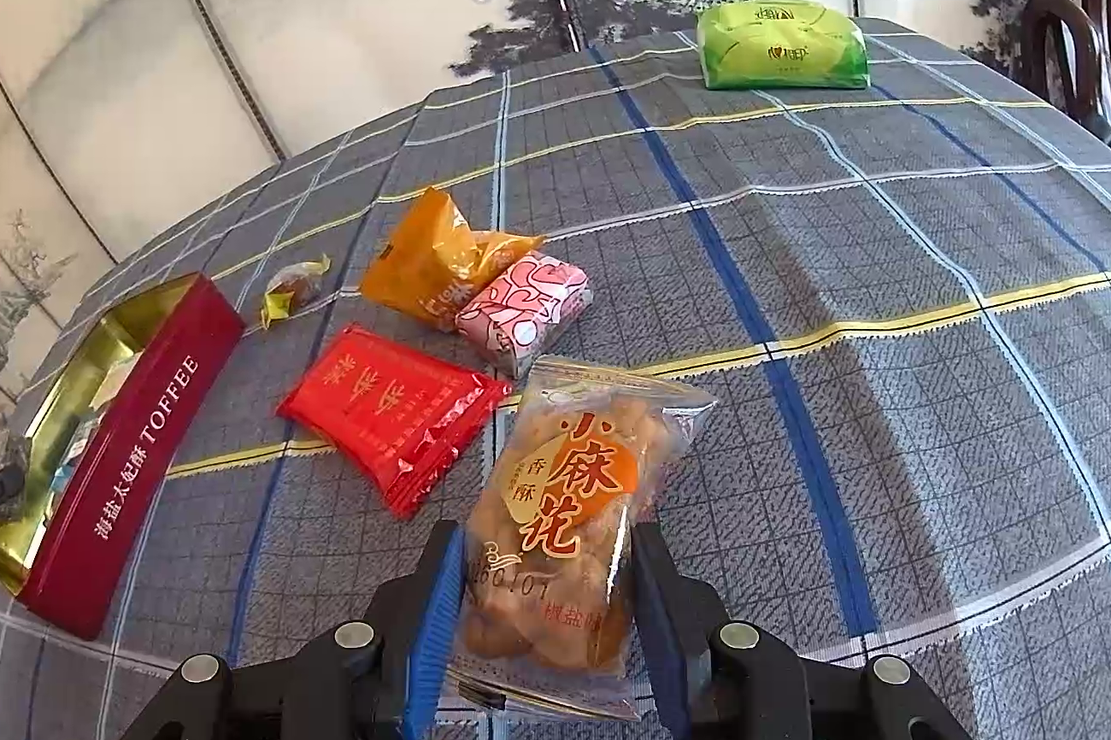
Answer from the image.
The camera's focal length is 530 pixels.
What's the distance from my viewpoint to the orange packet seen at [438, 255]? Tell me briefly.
The orange packet seen at [438, 255] appears at a camera distance of 211 mm.
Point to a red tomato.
I can't tell, because I don't see any red tomato.
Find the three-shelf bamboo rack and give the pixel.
This image doesn't seem to have a three-shelf bamboo rack in it.
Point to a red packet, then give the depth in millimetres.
[388, 408], 201 mm
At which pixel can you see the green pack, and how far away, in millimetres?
[781, 47], 300 mm
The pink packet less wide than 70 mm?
Yes
